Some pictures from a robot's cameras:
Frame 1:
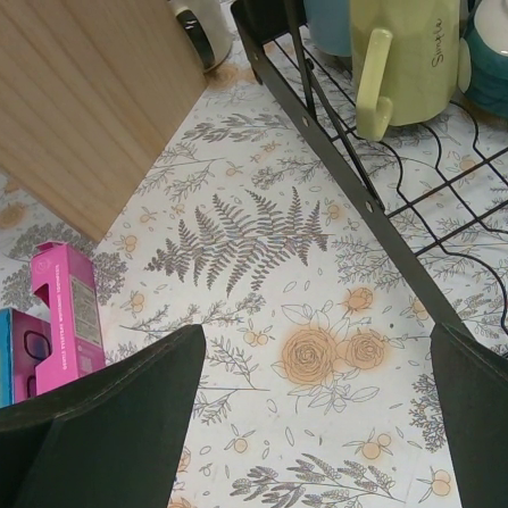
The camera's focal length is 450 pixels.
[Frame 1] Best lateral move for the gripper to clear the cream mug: left.
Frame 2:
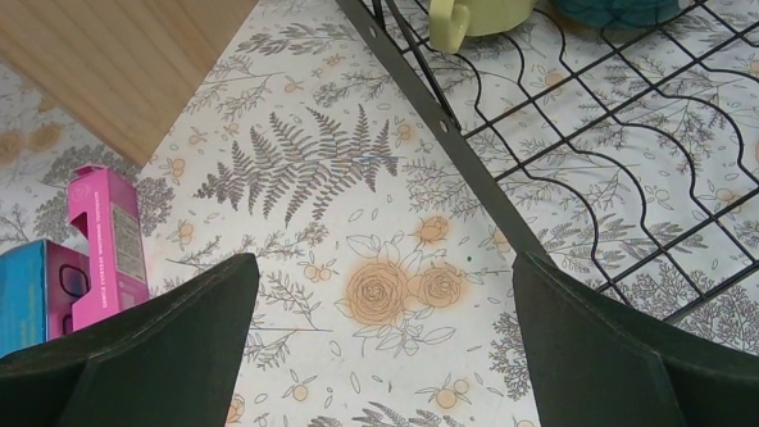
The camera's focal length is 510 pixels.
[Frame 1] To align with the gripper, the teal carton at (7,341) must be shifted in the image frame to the right.
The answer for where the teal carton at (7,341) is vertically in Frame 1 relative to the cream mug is down.
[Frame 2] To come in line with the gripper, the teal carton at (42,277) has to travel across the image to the right.
